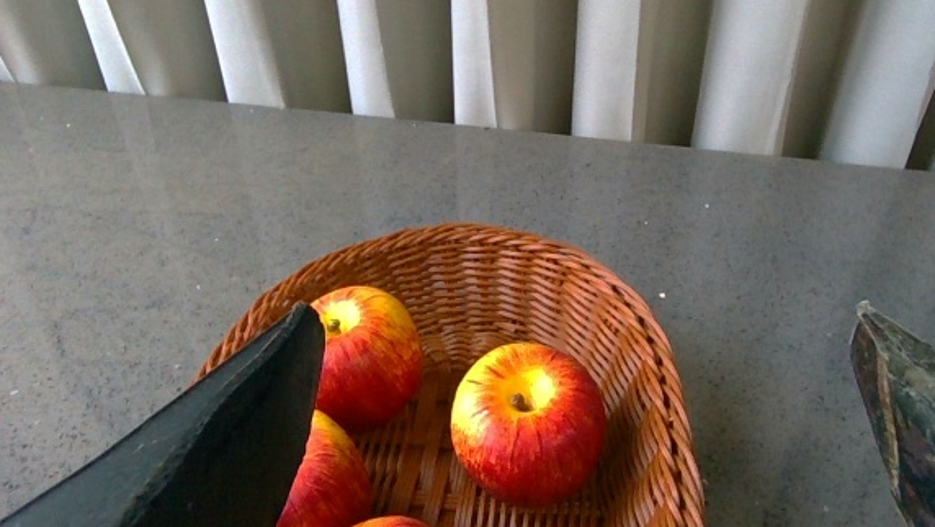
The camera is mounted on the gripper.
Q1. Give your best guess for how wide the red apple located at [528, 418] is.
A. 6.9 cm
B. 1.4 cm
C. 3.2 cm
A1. A. 6.9 cm

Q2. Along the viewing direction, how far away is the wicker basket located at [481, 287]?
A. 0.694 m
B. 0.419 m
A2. B. 0.419 m

